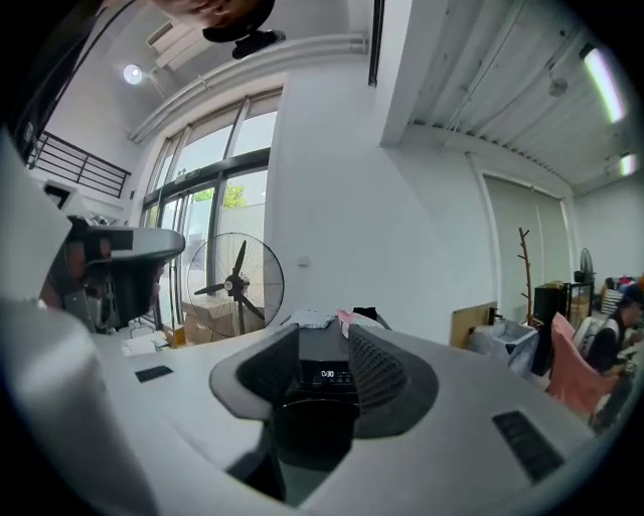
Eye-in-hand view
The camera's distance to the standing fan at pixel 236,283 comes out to 116 cm.
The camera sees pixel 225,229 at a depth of 206 cm.
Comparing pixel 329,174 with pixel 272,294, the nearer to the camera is pixel 272,294.
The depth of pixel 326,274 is 144 cm.
